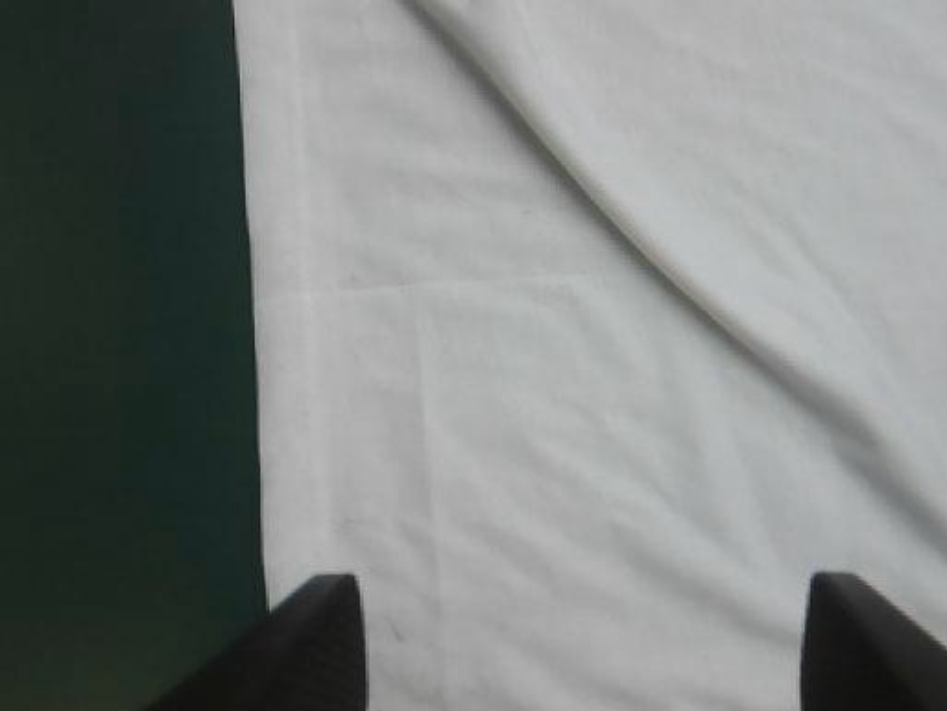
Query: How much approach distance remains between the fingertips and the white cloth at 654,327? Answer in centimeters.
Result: 20.9
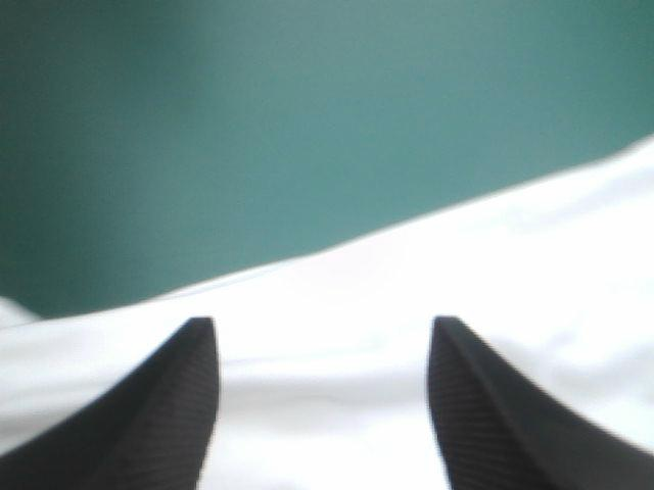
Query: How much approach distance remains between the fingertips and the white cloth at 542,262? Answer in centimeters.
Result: 16.3
